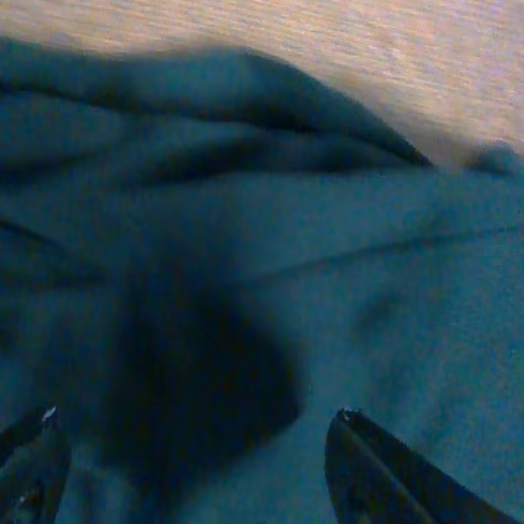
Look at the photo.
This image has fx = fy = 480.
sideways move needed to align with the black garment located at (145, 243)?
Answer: 16mm left
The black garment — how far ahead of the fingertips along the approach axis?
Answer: 66mm
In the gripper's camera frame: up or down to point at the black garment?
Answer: up
